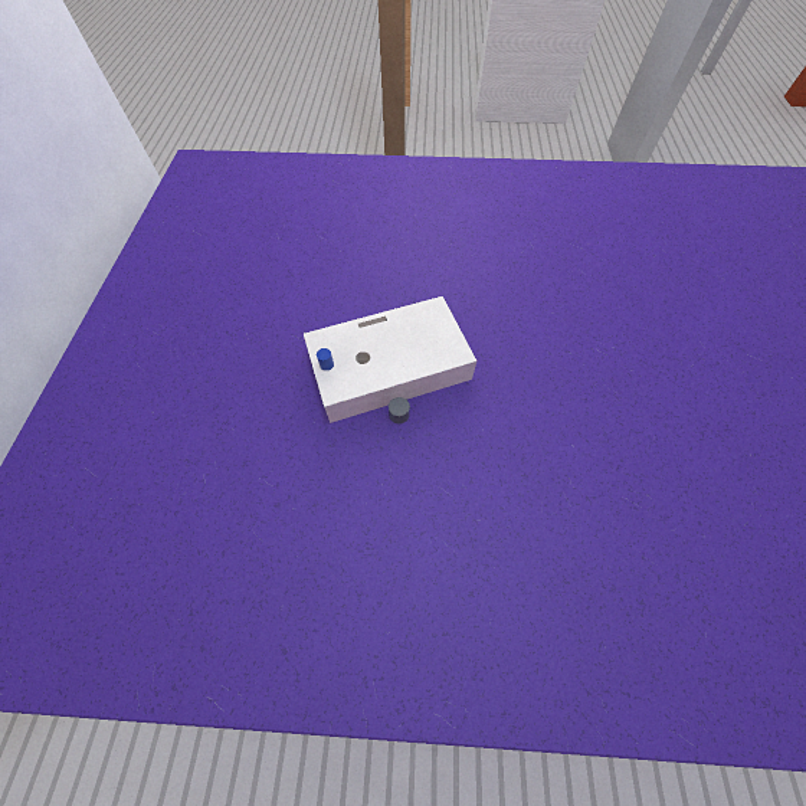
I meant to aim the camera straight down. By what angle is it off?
29°.
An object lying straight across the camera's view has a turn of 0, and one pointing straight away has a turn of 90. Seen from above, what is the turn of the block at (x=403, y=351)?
19°.
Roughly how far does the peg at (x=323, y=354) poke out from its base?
2.2 centimeters.
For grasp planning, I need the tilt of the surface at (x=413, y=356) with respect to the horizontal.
0°.
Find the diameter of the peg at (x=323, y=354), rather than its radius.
1.7 centimeters.
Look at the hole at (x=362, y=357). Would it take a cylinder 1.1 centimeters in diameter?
Yes.
